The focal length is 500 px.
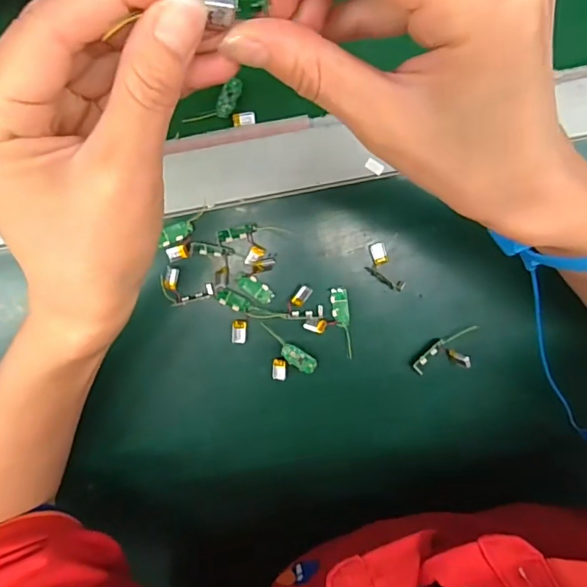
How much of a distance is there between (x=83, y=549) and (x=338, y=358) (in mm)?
198

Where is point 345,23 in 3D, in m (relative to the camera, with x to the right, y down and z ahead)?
(0.019, -0.098, 0.182)

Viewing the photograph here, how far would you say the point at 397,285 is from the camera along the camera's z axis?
1.165 feet

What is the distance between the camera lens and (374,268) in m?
0.354

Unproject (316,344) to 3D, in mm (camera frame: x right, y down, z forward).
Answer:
(17, 37, 361)

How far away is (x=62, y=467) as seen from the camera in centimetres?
31.0

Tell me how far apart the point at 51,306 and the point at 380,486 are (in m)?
0.269

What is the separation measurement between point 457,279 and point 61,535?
0.997ft

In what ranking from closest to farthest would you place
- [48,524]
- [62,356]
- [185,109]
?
[62,356], [48,524], [185,109]

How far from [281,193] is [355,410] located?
16.5 cm

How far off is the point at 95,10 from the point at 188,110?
21.3 cm

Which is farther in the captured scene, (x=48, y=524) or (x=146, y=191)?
(x=48, y=524)

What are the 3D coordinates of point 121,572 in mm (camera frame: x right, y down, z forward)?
(-100, 163, 291)

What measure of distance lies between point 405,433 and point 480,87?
27.3cm

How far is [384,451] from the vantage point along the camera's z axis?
36.0 cm

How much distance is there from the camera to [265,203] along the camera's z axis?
0.351 m

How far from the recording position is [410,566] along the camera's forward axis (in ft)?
0.776

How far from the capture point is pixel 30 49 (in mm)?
135

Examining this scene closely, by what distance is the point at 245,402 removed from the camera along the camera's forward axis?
360 mm

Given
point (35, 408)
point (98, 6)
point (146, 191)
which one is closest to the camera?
point (98, 6)

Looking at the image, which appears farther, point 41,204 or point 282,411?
point 282,411

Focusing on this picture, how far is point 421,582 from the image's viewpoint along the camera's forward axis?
237 millimetres

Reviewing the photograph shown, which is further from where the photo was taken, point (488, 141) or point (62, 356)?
point (62, 356)
